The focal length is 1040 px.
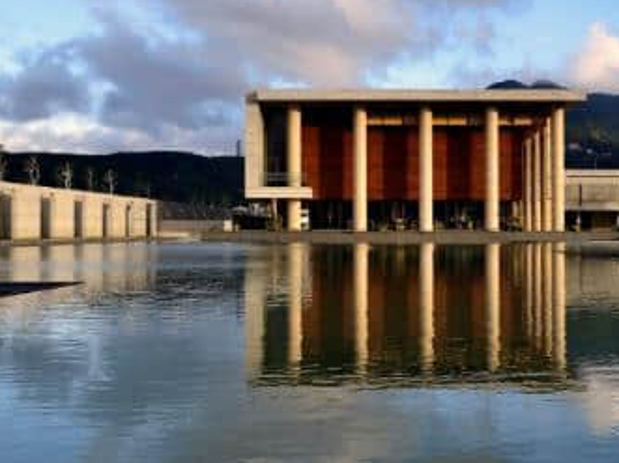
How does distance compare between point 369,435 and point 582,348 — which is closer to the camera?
point 369,435

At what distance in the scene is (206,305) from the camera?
27.3m

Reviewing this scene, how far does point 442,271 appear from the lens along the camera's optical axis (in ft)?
142

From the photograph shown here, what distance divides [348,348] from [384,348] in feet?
2.04

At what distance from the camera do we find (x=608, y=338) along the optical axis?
1952cm

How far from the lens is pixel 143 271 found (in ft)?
150

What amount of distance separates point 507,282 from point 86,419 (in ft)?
82.7

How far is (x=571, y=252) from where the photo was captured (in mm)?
66262

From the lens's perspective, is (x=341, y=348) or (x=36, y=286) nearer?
(x=341, y=348)

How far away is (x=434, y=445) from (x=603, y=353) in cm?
751

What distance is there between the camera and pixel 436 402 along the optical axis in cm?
1321

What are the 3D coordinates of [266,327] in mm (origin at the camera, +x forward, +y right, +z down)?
(21754, -877, 1984)

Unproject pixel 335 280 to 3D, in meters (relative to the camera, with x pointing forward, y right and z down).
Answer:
(37.59, 0.95, 1.78)

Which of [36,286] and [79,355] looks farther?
[36,286]

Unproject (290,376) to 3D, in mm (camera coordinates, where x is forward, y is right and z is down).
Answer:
(15355, -264, 2107)

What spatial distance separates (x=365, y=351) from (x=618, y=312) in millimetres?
9376

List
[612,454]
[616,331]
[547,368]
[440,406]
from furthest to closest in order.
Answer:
1. [616,331]
2. [547,368]
3. [440,406]
4. [612,454]

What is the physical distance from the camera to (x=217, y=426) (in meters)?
11.8

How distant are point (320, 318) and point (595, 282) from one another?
51.3 ft

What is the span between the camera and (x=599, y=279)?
1493 inches

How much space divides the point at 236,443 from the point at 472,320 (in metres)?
12.7

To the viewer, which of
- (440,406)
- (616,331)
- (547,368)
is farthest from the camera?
(616,331)

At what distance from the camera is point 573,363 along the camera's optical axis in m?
16.4
